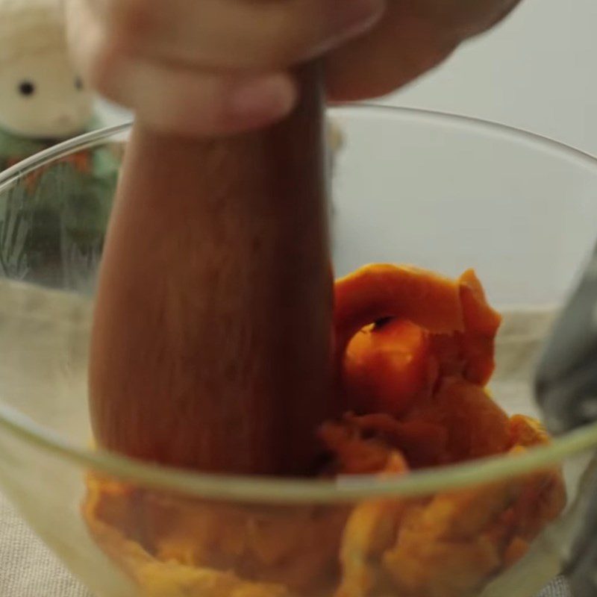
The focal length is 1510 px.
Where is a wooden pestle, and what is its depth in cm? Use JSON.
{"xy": [218, 300], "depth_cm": 32.3}
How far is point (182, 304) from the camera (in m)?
0.323
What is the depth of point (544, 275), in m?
0.434
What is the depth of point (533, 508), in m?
0.318
